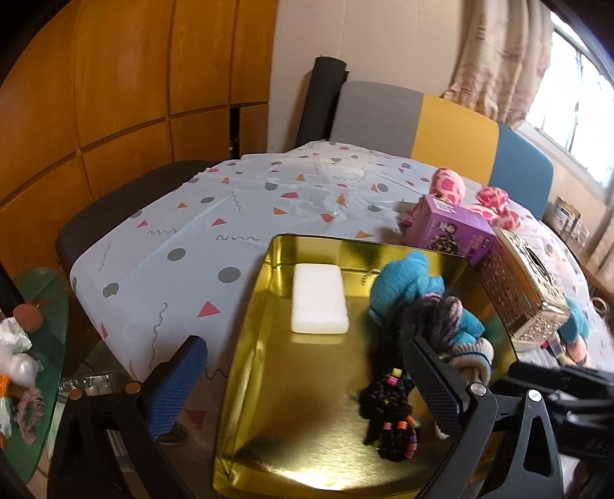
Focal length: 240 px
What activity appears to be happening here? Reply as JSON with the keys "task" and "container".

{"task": "sorting or picking up toys and small items", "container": "shiny gold tray"}

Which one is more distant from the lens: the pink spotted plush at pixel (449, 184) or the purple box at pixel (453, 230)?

the pink spotted plush

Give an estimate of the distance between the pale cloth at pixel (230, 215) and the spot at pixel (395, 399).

39.3 cm

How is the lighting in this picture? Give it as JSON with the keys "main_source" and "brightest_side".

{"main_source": "daylight from a window", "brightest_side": "right"}

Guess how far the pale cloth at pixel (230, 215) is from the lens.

41.9 cm

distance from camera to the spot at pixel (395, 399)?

16.3 cm

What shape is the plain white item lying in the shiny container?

It is a rectangular block with rounded corners.

